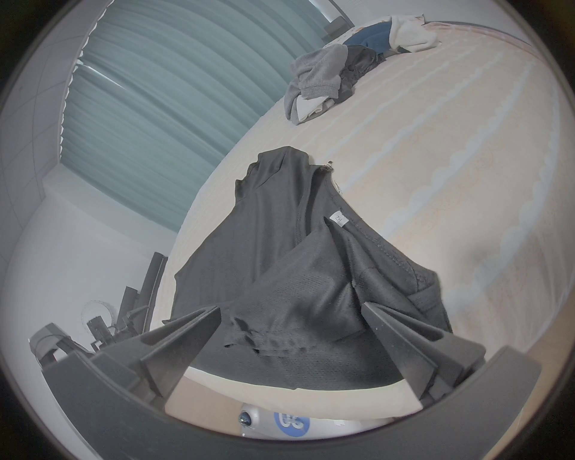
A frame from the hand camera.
Input: Relative to the camera, is the point at (263, 251) nearer than the point at (187, 178)? Format: JSON
Output: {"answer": true}
Input: How far away does the point at (235, 207) sit from the point where this was shot? [centimetres] Format: JSON
Output: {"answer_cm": 35.7}
Input: How far does the camera sit from the point at (308, 99)? [centimetres] Format: JSON
Output: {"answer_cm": 29.2}
Input: So how far away from us is the point at (385, 183) in this picture? [centimetres] Format: JSON
Output: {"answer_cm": 13.5}
Input: Depth estimate for the point at (279, 217), please. [centimetres] Format: JSON
Output: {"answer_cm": 21.5}
